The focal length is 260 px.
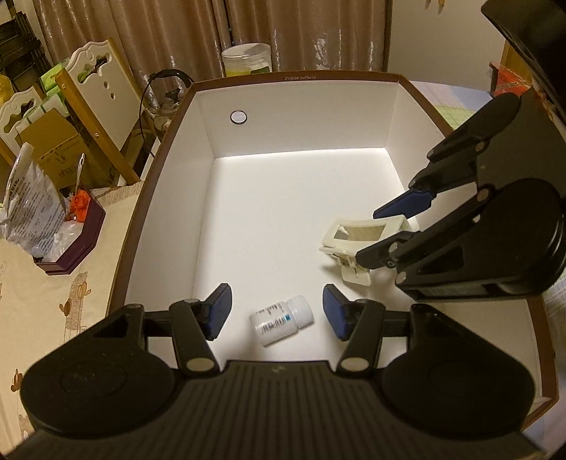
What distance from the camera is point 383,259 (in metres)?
0.165

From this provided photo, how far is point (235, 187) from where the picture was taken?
318mm

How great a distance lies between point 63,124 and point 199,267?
2.506ft

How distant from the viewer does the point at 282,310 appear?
20.1cm

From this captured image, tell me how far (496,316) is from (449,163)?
113 mm

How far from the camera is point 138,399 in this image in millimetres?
43

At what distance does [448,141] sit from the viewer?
0.482ft

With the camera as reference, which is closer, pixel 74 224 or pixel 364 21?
pixel 74 224

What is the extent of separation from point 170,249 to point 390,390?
0.187 metres

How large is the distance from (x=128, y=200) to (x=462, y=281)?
2.789 ft

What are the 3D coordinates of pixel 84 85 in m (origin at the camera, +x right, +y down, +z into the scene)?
(-0.606, -0.436, 0.572)

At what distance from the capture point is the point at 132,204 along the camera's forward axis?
2.351 ft

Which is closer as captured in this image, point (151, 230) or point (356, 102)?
point (151, 230)

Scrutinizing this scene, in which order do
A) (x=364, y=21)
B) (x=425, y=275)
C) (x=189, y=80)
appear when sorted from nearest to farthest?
(x=425, y=275) → (x=189, y=80) → (x=364, y=21)

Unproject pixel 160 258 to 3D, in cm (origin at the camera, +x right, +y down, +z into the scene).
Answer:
(-8.6, 2.4, 17.9)

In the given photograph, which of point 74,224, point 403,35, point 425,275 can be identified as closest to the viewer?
point 425,275

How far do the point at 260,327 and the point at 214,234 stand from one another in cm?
12.3

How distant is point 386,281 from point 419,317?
154mm

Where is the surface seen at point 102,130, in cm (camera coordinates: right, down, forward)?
(-56.3, -30.4, 66.8)

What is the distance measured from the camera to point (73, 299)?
0.543m

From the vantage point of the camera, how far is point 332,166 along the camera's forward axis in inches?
12.81

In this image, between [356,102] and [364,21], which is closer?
[356,102]

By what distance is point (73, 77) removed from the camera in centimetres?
51.7
